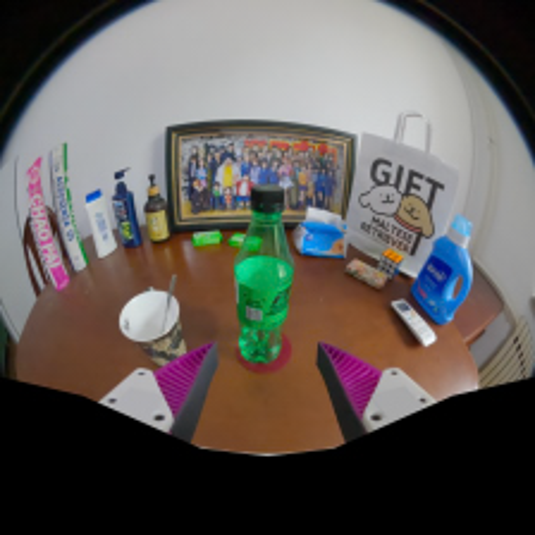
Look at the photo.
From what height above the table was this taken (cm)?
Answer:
29.5 centimetres
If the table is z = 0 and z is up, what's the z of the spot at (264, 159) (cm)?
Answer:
22.6 centimetres
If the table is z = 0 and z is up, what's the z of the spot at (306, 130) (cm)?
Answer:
33.5 centimetres
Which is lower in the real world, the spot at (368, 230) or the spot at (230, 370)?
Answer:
the spot at (230, 370)
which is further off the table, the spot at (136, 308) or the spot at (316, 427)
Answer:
the spot at (136, 308)
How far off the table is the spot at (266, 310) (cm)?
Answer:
13.3 centimetres
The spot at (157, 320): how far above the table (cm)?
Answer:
4.7 centimetres
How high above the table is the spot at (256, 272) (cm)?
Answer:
17.6 centimetres
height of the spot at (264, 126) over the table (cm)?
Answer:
33.6 centimetres
